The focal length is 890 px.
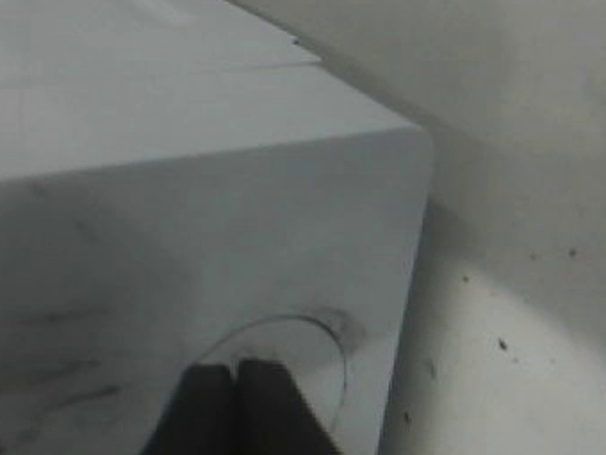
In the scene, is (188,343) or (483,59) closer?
(188,343)

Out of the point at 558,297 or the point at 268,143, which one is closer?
the point at 268,143

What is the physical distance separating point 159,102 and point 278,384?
0.05m

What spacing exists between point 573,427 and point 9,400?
9.0 centimetres

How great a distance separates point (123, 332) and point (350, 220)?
39mm

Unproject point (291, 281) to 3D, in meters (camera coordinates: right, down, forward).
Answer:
(-0.002, 0.008, 0.133)

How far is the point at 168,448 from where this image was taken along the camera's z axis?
3.63 inches

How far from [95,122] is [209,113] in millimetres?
17

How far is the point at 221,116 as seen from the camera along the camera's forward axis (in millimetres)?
128

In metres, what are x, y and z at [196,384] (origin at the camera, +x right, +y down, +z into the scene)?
(-0.013, 0.019, 0.108)

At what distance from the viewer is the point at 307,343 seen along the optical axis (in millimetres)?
141

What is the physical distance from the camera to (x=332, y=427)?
15.4 centimetres

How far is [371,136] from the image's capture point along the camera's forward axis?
0.13 metres

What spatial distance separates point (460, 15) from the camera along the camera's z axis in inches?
6.16

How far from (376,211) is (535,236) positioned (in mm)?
29

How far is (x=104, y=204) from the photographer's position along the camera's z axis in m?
0.11

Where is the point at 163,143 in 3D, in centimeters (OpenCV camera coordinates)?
(-1.8, -1.1, 11.6)

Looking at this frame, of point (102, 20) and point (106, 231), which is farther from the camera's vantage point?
point (102, 20)

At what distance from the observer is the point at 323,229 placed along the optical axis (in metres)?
0.13

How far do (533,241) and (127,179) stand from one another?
0.239 feet

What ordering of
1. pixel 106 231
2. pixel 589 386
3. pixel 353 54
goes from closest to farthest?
pixel 106 231 < pixel 589 386 < pixel 353 54

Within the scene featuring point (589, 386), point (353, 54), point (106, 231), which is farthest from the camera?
point (353, 54)

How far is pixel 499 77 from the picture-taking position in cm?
15.1
